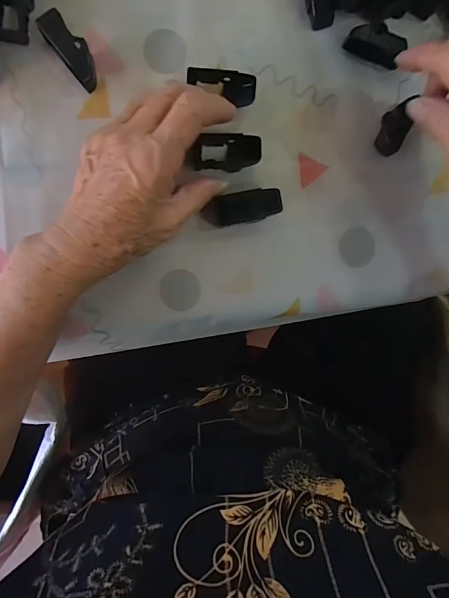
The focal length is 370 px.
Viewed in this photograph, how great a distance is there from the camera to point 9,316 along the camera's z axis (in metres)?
0.225

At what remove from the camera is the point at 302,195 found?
0.297 m

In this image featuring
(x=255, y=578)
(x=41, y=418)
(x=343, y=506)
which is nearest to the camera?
(x=255, y=578)

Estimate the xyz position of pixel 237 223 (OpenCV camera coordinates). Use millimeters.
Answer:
(10, -57, 285)

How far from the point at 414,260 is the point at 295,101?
0.160 m

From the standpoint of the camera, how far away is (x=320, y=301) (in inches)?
12.21

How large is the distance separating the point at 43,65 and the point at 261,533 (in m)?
0.352

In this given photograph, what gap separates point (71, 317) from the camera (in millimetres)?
283

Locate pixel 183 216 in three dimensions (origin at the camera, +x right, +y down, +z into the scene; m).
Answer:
(-0.029, -0.057, 0.259)

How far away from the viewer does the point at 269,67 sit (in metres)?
0.288

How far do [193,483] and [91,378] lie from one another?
218 millimetres

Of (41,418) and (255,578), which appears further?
(41,418)

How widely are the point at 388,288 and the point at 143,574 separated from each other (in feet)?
0.869

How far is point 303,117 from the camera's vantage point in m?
0.295

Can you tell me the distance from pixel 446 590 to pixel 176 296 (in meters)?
0.243

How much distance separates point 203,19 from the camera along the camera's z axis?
0.280 metres

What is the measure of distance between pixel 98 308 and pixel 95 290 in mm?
15

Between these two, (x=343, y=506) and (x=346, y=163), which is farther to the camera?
(x=346, y=163)

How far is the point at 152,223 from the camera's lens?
243mm

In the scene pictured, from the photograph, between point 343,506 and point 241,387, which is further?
point 241,387

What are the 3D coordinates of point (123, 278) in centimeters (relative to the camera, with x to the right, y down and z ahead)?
(-7.6, -1.5, 28.2)

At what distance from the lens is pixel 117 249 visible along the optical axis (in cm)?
23.7

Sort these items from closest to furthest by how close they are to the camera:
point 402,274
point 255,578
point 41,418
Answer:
point 255,578, point 402,274, point 41,418
